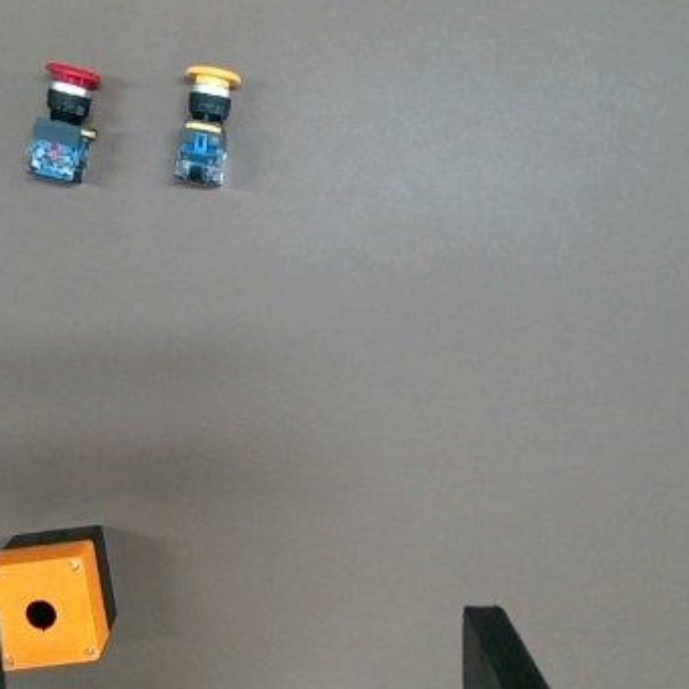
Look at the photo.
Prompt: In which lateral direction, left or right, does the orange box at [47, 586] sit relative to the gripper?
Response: Left

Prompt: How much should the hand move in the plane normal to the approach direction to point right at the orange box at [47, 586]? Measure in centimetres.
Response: 15.0 cm left, 15.7 cm down

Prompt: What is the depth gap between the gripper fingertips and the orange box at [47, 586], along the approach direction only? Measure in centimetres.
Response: Around 36.5 cm

